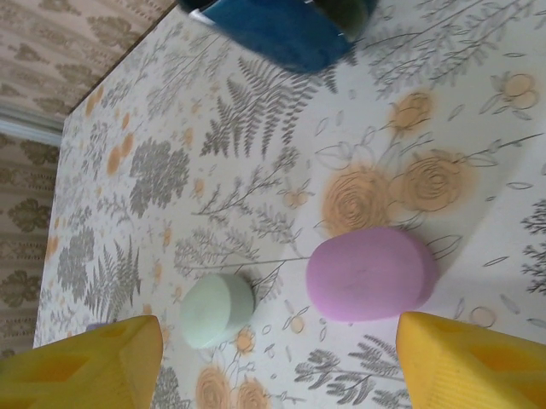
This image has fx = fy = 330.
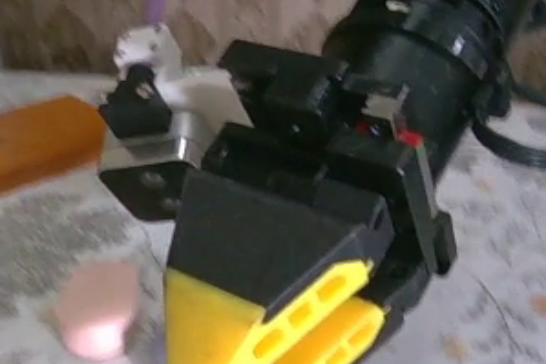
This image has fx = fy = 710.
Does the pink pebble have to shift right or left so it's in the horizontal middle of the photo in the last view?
right
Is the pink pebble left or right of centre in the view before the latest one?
right
